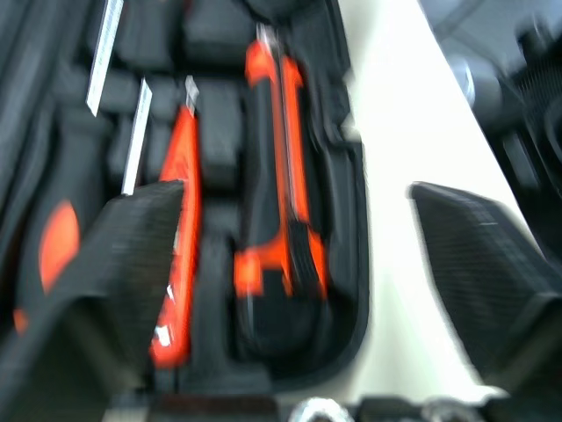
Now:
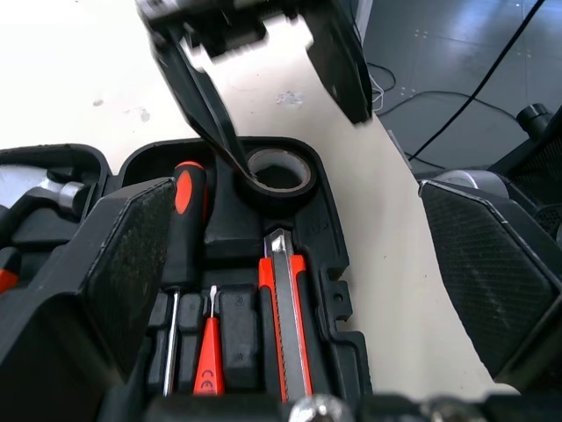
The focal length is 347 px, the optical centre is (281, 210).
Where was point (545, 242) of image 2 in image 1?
on the gripper
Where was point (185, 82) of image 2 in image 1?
out of view
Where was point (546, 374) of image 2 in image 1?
on the gripper
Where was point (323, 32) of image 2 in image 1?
out of view
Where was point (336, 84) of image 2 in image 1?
out of view
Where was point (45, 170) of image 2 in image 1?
out of view
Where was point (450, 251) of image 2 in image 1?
on the gripper
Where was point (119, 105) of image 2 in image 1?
out of view
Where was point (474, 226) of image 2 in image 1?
on the gripper
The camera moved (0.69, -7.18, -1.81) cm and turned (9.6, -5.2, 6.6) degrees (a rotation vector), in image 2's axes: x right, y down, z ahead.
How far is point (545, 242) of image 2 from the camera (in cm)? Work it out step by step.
Same point in image 1: it moves with the camera, so can't triangulate
Estimated depth: about 6.4 cm
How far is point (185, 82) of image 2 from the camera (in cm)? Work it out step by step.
Same point in image 1: out of view, so can't triangulate
Estimated depth: about 16.2 cm
